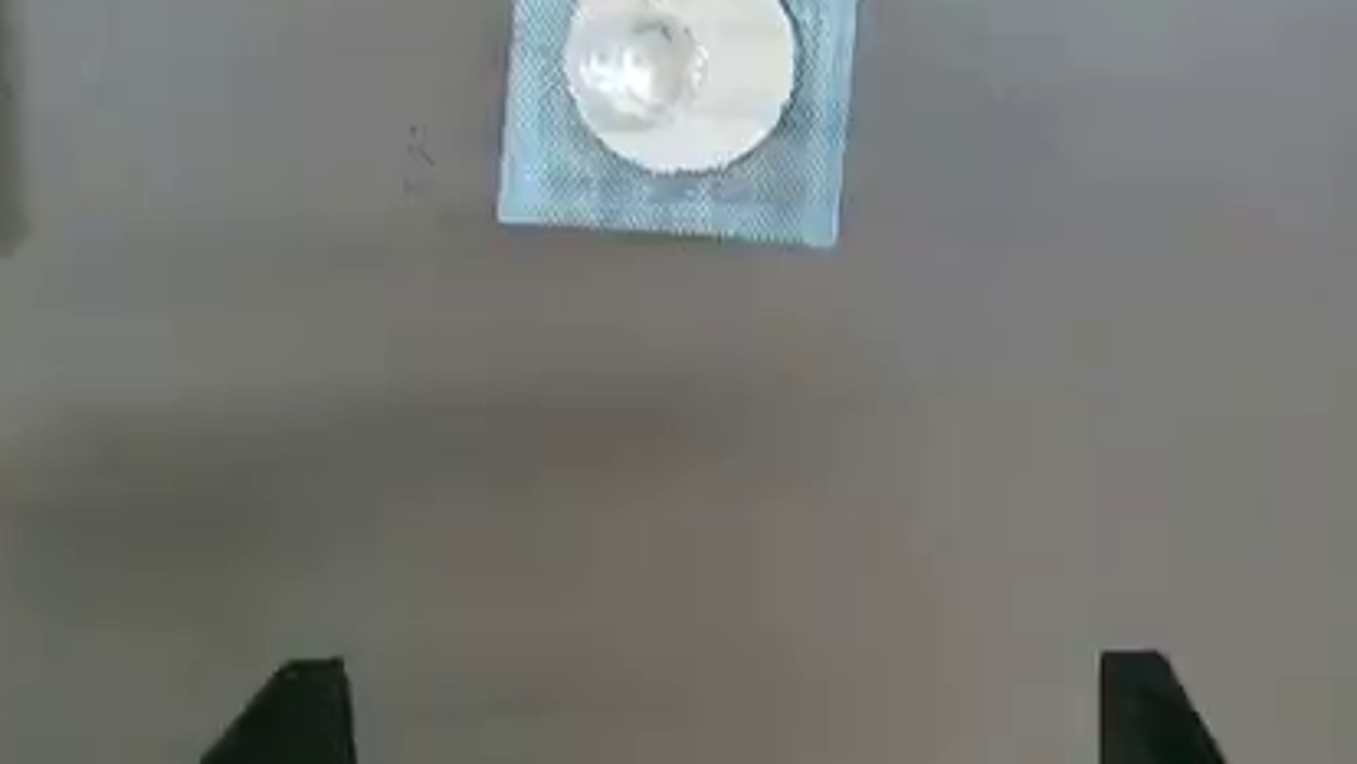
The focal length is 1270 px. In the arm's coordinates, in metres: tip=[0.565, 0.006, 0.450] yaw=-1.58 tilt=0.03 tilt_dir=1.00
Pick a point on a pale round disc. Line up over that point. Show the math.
Pale round disc: at (683, 40)
Spot straight below the gripper: (818, 241)
Error right in the picture ≈ -0.045 m
Error up in the picture ≈ 0.089 m
Picture right, in the arm's axes = (cos(yaw), sin(yaw)) = (cos(-1.58), sin(-1.58)) = (-0.009, -1.000)
Picture up, in the arm's axes = (-sin(yaw), cos(yaw)) = (1.000, -0.009)
Move = error right * picture right + error up * picture up = -0.045 * (-0.009, -1.000) + 0.089 * (1.000, -0.009) = (0.089, 0.044) m
New position = tip + move = (0.565, 0.006) + (0.089, 0.044) = (0.654, 0.050) m
Distance to move = sqrt(0.089^2 + 0.044^2) = 0.099 m
Lined up already (within 0.02 m)? 0.099 >= 0.02, so no
